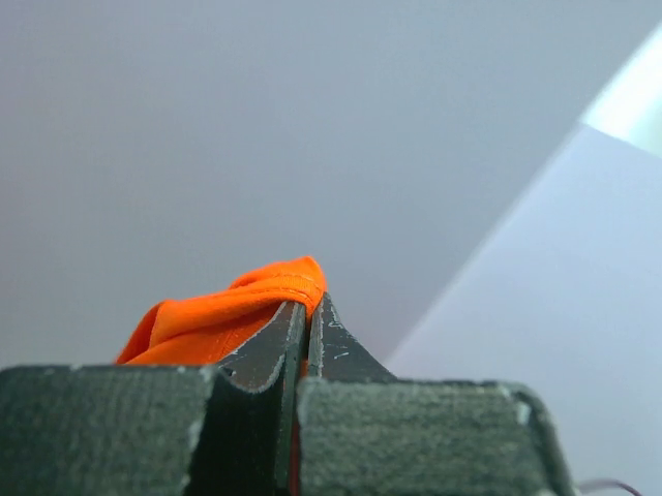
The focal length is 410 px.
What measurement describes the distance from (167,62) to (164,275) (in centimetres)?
32.4

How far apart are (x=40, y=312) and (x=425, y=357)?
0.85 metres

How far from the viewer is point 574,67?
79.3 centimetres

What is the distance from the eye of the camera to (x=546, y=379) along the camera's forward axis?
2.760 ft

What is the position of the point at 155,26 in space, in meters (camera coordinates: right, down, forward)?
(-0.204, -0.263, 0.470)

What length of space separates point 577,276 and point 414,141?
46.1cm

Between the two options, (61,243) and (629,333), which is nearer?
(61,243)

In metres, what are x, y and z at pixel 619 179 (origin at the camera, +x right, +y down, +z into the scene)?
(0.596, -0.147, 0.825)

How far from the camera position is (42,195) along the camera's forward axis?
0.51 m

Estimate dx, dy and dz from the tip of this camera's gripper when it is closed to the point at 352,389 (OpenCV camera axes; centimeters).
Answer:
(0.8, -0.6, -11.6)

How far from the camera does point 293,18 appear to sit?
52.8 cm

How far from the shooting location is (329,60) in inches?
22.93

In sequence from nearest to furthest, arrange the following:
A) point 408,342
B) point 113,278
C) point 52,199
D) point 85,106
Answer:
point 85,106 < point 52,199 < point 113,278 < point 408,342

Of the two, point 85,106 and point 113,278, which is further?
point 113,278

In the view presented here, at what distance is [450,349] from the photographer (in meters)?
1.02

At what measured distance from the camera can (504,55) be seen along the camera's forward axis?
70.4 centimetres

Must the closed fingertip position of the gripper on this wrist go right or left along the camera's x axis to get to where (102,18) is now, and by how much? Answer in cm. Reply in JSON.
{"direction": "left", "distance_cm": 24.5}

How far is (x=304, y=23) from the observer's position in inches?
21.17

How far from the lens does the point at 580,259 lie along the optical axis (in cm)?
84.5

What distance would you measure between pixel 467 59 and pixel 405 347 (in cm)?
73.2

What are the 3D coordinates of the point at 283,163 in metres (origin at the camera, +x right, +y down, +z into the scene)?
(-0.072, -0.138, 0.643)

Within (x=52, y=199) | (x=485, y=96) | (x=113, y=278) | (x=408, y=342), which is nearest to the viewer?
(x=52, y=199)

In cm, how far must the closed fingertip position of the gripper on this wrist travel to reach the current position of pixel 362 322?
83.7

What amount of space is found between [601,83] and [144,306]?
1011 mm

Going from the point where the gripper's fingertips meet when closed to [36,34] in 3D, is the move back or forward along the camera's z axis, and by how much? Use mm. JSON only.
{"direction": "forward", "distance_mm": 279}

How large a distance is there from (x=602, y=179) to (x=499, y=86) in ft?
1.07

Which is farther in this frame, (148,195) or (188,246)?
(188,246)
